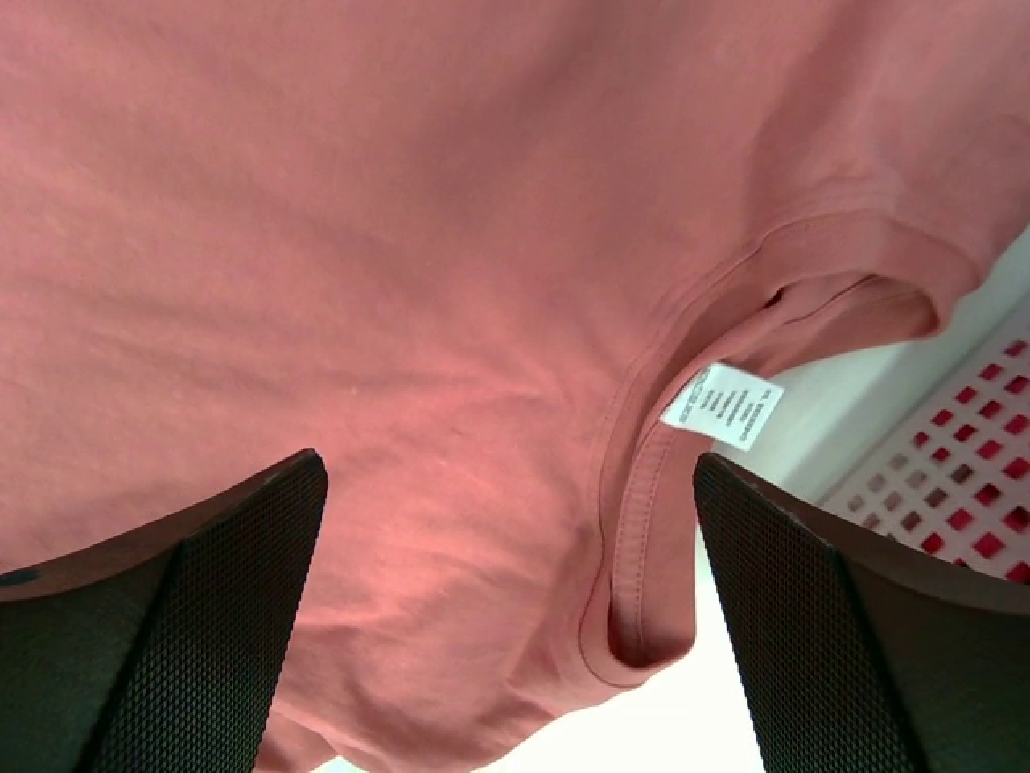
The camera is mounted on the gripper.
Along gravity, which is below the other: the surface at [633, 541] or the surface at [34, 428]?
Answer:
The surface at [34, 428]
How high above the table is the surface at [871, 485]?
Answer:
0.021 m
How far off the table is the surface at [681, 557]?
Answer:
0.025 m
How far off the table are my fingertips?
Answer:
0.073 m
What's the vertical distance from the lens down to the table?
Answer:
0.200 m
